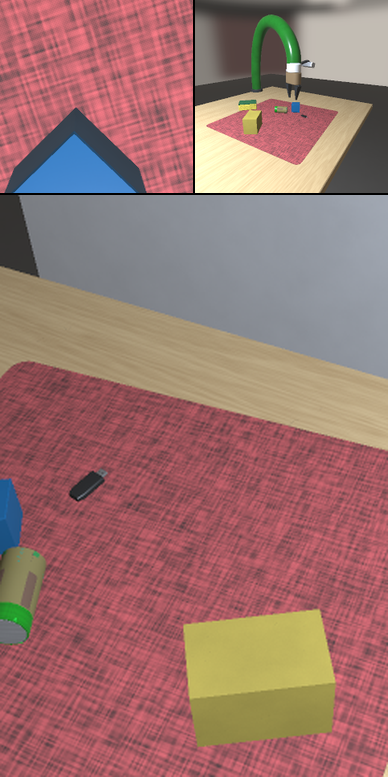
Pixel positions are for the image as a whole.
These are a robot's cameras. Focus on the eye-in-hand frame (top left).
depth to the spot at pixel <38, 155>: 7.9 in
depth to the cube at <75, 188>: 7.3 in
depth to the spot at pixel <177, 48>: 8.5 in
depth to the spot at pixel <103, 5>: 8.4 in
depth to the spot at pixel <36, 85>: 8.6 in
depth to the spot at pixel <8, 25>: 8.4 in
